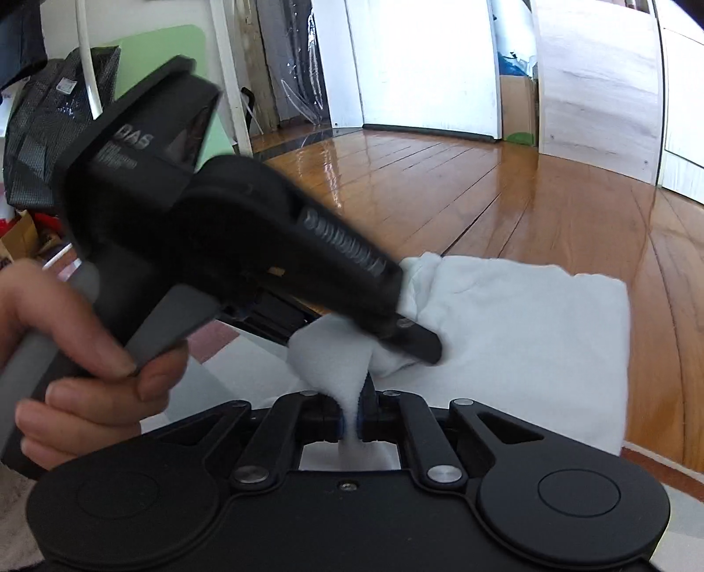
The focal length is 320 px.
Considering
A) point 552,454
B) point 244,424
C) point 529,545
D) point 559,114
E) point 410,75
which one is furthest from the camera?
point 410,75

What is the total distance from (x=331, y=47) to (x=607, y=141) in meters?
1.26

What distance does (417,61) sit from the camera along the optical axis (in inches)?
39.27

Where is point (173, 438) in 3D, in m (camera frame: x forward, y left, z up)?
(0.070, 0.043, -0.034)

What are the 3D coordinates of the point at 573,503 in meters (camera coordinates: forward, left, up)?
(0.040, -0.041, -0.036)

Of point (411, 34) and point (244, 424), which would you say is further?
point (411, 34)

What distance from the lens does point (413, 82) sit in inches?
41.91

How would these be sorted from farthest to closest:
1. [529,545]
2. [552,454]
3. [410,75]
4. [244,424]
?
[410,75] → [244,424] → [552,454] → [529,545]

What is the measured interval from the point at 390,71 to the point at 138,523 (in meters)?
1.47

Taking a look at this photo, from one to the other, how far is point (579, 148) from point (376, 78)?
0.88 metres

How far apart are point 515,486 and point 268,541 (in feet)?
0.15

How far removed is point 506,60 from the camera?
0.80 m

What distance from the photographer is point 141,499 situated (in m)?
0.04

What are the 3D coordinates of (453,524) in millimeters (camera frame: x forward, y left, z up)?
(43, -18, -37)

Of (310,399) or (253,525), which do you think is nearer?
(253,525)

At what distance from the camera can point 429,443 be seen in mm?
68

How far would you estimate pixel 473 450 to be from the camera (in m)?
0.07

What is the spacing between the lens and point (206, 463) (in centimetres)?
5.9

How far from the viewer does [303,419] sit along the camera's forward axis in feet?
0.30

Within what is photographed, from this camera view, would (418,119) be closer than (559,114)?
No

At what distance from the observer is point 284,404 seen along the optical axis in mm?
91

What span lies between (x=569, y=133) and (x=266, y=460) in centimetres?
110.8

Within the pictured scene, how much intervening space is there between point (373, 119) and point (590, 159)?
936 millimetres
